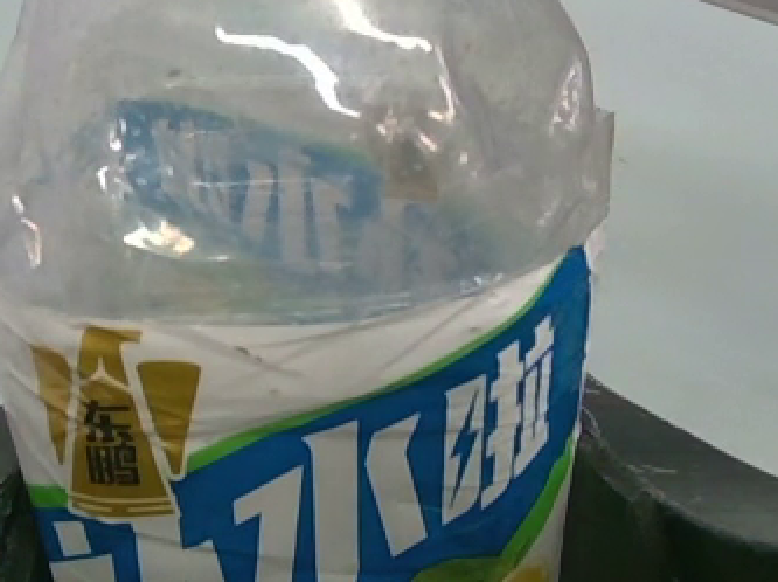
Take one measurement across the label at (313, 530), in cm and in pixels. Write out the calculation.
Actual size ≈ 4.9 cm
Opposite edges: (46, 548), (561, 515)
Apparent size = sqrt((561 - 46)^2 + (548 - 515)^2) = 516 px
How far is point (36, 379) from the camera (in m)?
0.079
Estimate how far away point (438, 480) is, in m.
0.080
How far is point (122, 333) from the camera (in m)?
0.074
